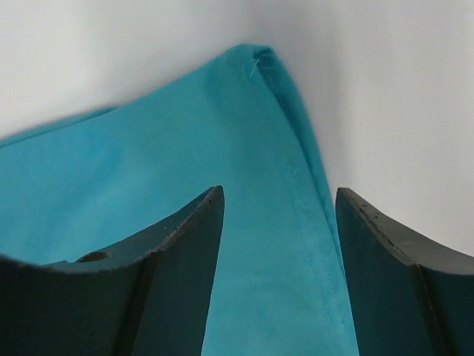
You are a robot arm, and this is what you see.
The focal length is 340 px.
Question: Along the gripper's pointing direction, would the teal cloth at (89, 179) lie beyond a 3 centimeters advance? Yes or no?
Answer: Yes

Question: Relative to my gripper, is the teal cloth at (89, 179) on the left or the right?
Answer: Left

